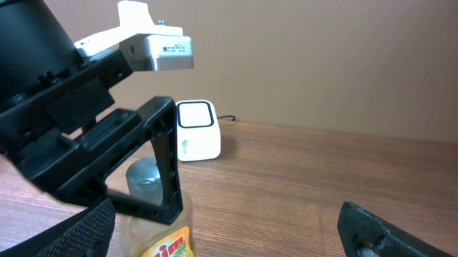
How far ahead of the fingertips, along the gripper's axis, is the white barcode scanner seen at (197, 127)? No need to be exact. Answer: 35 cm.
Please estimate how far the bottle seen at (150, 238) lies ahead of the gripper tips along its pointing axis. No need to be exact. Answer: 5 cm.
Estimate how far the white barcode scanner seen at (197, 127) sits to the left or right of the gripper tips. No need to be exact. Answer: 6 cm left.
Point the gripper at the bottle seen at (150, 238): going by the camera picture, up or down? Answer: Down.
